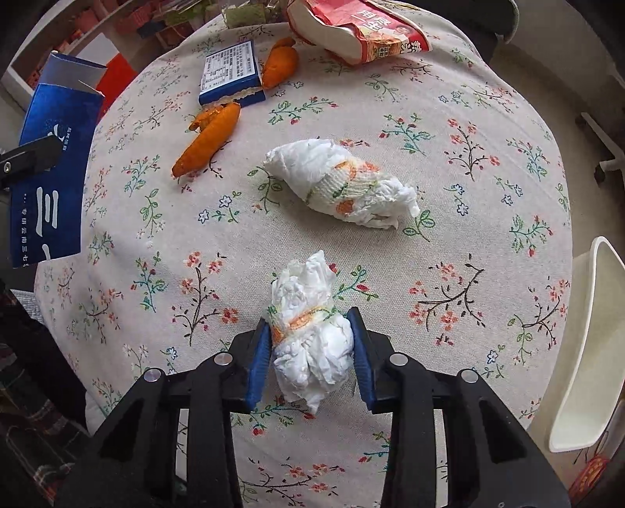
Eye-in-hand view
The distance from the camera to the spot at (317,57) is 0.180 m.
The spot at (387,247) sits 0.132 m from the camera.
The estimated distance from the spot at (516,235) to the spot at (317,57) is 0.235 m.
